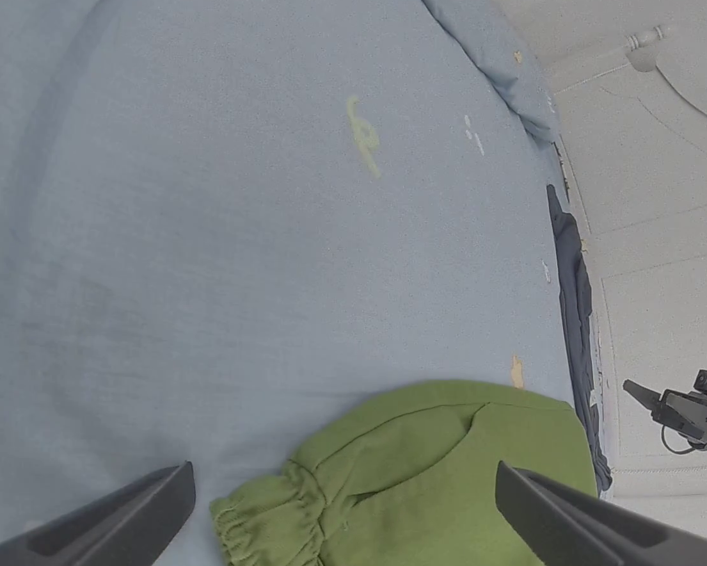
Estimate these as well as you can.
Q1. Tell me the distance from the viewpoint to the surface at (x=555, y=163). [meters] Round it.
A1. 0.84 m

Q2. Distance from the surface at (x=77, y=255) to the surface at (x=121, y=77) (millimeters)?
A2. 63 mm

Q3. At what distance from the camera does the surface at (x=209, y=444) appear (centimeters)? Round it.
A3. 8 cm

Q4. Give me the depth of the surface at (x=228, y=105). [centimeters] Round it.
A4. 12 cm

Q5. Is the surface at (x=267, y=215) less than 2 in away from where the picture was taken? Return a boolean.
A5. false

